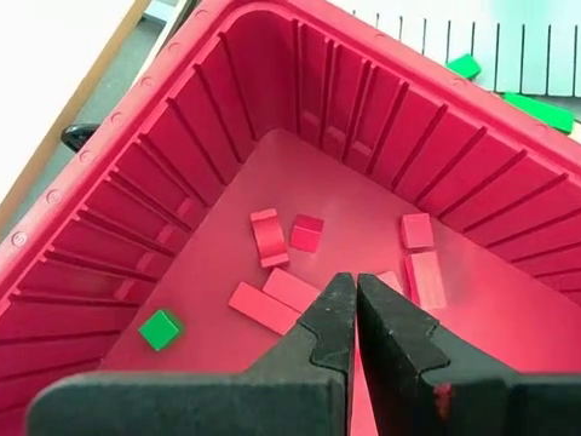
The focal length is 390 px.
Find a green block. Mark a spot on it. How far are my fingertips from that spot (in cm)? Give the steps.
Where the fingertips would meet: at (355, 290), depth ≈ 11.0 cm
Green block: at (553, 115), depth ≈ 48.6 cm
Forward = object depth - fingertip depth = 48.6 - 11.0 = 37.6 cm
Right of the fingertips ≈ 28.3 cm
Down from the fingertips ≈ -15.2 cm
Total distance = √(forward² + right² + down²) = √(37.6² + 28.3² + (-15.2)²) = 49.5 cm
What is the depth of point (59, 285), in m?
0.292
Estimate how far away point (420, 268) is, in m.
0.434
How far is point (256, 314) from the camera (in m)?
0.418
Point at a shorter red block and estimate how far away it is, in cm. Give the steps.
Position in the image: (309, 225)
Opposite edges: (302, 250), (310, 217)
Size in pixels = √((310 - 302)² + (250 - 217)²) = 34 px
True size ≈ 3.9 cm
Depth = focal length × true size / size in pixels = 390 × 3.9 / 34 = 44.7 cm
